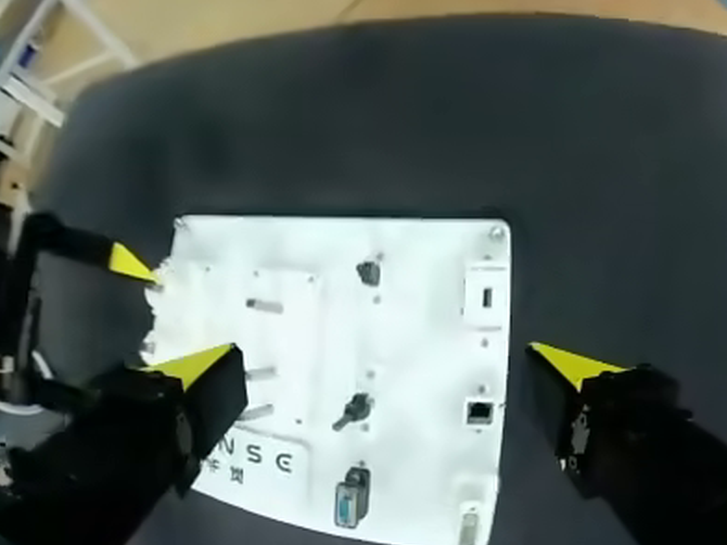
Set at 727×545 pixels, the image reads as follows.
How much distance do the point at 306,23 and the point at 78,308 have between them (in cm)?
131.2

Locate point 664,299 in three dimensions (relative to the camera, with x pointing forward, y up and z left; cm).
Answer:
(22.2, -2.8, -21.4)

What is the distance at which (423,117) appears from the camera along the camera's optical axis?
30.3cm

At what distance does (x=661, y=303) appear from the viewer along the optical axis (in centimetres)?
22.3

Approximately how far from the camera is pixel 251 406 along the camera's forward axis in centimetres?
28.7

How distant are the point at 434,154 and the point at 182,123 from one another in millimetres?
282

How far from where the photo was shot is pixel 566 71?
0.27 metres

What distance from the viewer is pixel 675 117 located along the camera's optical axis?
0.24 m

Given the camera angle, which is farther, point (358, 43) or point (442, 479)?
point (358, 43)

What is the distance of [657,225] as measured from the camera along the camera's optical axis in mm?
233

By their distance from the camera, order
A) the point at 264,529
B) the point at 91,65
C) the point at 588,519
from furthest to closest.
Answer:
the point at 91,65 > the point at 264,529 > the point at 588,519

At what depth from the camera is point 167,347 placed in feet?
1.00

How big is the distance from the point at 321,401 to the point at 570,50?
362 millimetres

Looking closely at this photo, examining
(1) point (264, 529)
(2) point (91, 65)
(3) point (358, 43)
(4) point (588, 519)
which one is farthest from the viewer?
(2) point (91, 65)

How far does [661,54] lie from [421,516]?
0.45 m

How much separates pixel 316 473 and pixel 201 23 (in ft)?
6.09

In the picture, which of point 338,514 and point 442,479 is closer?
point 338,514

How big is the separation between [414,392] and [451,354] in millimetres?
36

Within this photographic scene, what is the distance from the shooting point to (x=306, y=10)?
126.3cm

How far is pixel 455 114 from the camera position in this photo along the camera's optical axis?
0.30 m

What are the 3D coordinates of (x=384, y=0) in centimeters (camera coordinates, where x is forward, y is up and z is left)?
(117.8, 98.0, -5.9)

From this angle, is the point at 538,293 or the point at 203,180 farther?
the point at 203,180

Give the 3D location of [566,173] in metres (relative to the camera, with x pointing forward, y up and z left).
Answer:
(0.261, 0.072, -0.153)
